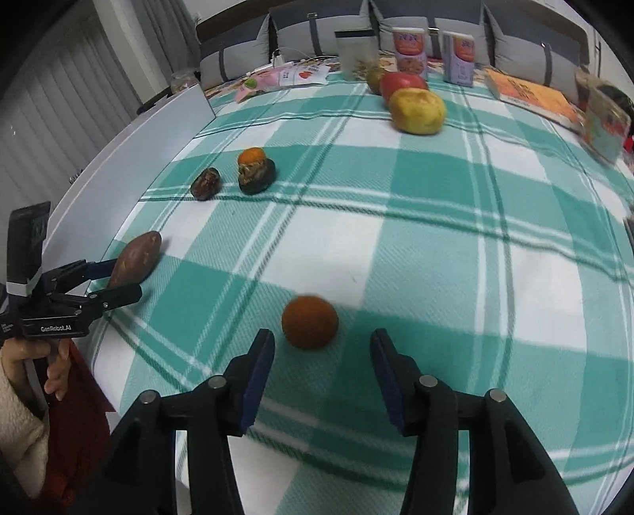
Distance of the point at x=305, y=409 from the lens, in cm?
12.2 centimetres.
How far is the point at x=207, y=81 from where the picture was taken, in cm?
109.1 centimetres.
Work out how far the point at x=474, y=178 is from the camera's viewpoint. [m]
0.180 metres.
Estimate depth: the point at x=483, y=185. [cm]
17.4 centimetres.
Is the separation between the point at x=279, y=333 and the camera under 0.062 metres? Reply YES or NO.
NO.
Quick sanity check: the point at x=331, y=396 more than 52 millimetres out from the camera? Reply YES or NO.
YES.
